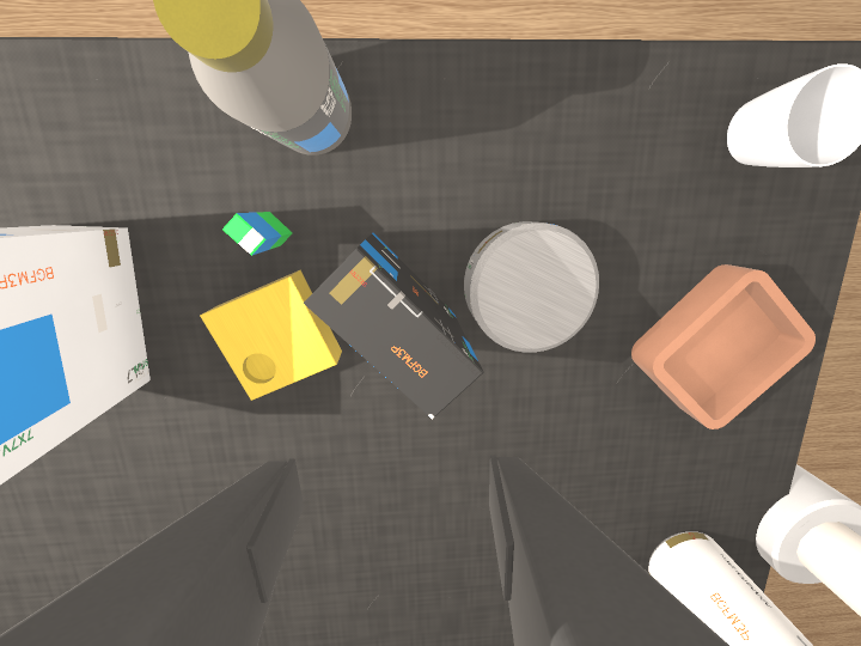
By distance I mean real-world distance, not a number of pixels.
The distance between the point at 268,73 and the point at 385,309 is 96 mm.
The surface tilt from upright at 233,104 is 24°.
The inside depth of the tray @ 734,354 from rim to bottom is 21 mm.
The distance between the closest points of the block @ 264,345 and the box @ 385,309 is 25 mm.
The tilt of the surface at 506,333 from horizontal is 1°.
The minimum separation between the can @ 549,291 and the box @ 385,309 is 11 mm.
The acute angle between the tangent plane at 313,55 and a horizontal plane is 66°.
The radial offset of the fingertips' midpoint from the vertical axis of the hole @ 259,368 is 104 mm.
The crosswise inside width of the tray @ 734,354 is 69 mm.
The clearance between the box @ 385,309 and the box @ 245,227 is 37 mm.
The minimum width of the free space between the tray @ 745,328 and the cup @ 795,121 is 65 mm.
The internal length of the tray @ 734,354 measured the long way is 84 mm.
